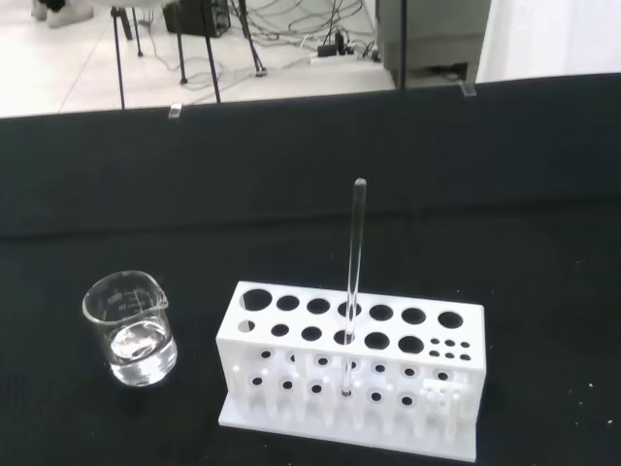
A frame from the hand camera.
Prompt: Depth reading at the spot at (170, 401)? A rough figure will do. Tell me briefly.
Response: About 572 millimeters.

Prompt: How much is the distance from the white test tube rack at (349, 364) to the spot at (428, 48)? A rough figure will do. Answer in a sentence.
Response: I'd say 2174 millimeters.

Prompt: What's the distance from my viewpoint to the white test tube rack at (349, 364)? A rough figure will do. Tell me briefly.
Response: About 516 millimeters.

Prompt: How far back from the lens is the spot at (392, 227)? A rough figure will do. Tell me briefly.
Response: Roughly 747 millimeters.

Prompt: how far the spot at (458, 19) from the spot at (170, 401)
A rough figure will do. Tell me briefly.
Response: Just about 2168 millimeters.

